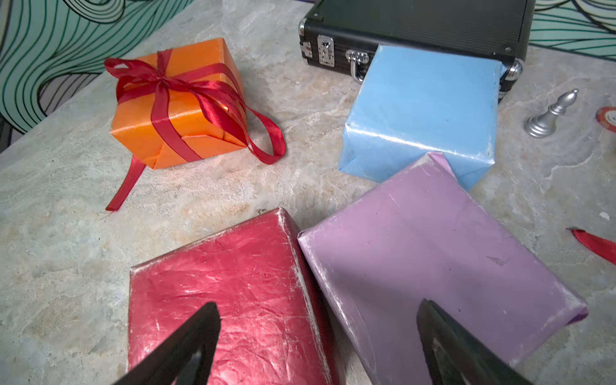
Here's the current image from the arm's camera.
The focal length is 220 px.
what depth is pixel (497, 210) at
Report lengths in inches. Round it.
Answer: 10
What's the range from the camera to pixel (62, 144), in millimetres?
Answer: 352
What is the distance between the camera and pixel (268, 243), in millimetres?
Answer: 172
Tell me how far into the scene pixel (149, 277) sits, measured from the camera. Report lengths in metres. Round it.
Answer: 0.17
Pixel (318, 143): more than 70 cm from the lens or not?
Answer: No
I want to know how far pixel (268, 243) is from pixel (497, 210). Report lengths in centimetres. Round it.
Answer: 26
